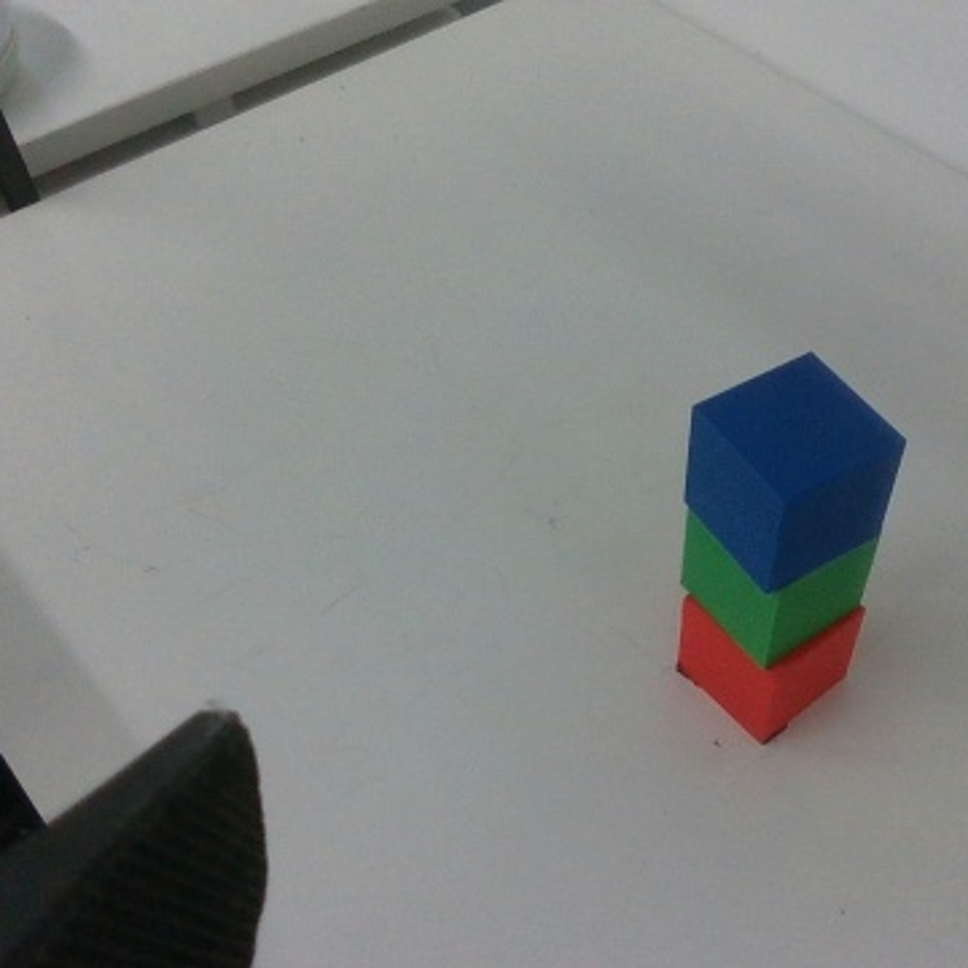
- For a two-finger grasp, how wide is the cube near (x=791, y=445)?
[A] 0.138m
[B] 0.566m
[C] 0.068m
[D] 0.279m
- C
